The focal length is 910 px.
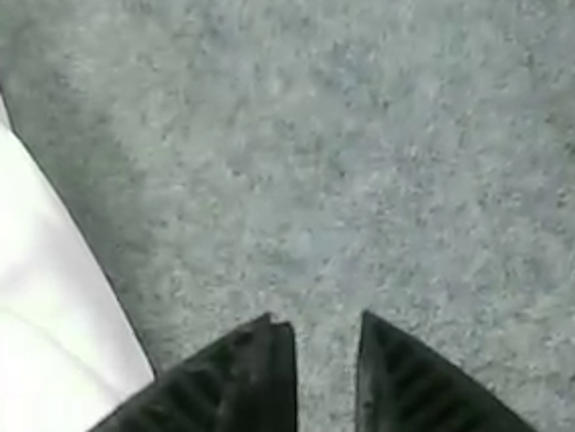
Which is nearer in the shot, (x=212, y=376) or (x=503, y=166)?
(x=212, y=376)

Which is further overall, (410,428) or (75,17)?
(75,17)

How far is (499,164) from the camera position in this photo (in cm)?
20.1

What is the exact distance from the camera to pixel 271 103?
20.0 cm

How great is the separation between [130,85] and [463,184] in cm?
7.6

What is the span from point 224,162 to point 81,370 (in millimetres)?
63

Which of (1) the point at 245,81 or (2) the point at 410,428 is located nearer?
(2) the point at 410,428

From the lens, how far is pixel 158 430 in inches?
4.21

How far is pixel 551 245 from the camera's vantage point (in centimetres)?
20.6

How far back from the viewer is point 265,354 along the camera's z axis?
0.405ft

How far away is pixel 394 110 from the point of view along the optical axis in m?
0.198

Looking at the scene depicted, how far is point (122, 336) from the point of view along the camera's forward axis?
21.9cm

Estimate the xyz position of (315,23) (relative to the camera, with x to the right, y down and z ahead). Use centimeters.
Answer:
(0.6, -4.1, 19.4)

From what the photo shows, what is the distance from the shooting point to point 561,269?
0.681ft

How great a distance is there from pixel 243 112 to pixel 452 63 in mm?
46

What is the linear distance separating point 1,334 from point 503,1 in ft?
0.450

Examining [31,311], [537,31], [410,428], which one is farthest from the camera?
[31,311]

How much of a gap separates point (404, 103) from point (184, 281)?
0.065 m

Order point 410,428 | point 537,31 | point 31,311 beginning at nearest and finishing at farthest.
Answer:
point 410,428 < point 537,31 < point 31,311

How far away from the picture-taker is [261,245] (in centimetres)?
21.0

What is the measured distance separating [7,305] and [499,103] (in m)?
0.122

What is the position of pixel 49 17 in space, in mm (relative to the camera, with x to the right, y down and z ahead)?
(-50, -42, 197)

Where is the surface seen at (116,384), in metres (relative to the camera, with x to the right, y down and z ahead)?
(-0.041, 0.040, 0.223)
